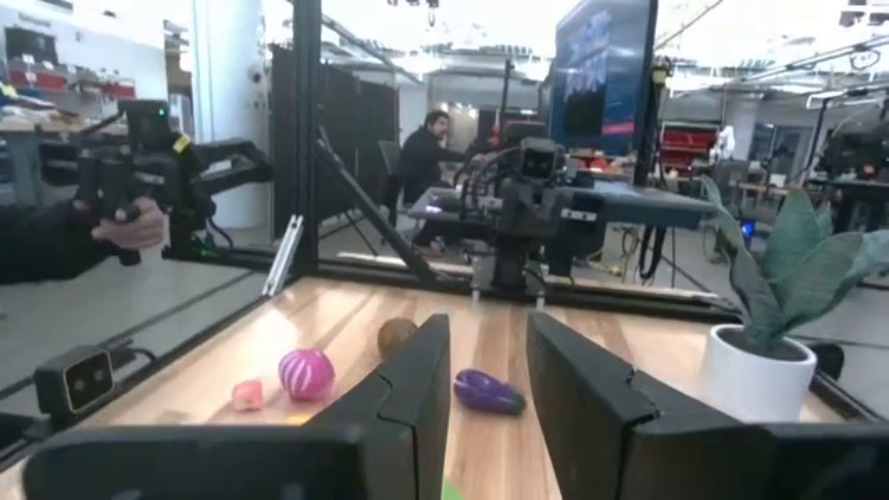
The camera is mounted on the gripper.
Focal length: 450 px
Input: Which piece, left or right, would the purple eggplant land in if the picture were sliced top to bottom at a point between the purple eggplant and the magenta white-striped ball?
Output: right
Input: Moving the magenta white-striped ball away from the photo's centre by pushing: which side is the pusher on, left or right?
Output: right
